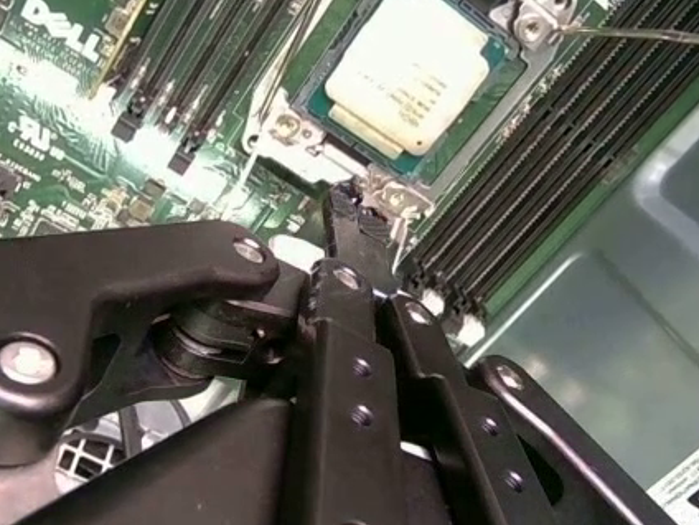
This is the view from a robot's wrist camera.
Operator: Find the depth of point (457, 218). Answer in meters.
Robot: Approximately 0.243 m
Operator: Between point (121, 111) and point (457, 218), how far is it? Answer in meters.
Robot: Approximately 0.124 m
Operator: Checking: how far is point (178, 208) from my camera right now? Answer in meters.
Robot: Approximately 0.235 m
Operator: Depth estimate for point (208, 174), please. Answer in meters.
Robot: Approximately 0.230 m
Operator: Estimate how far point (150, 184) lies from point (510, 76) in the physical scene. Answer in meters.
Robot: Approximately 0.130 m
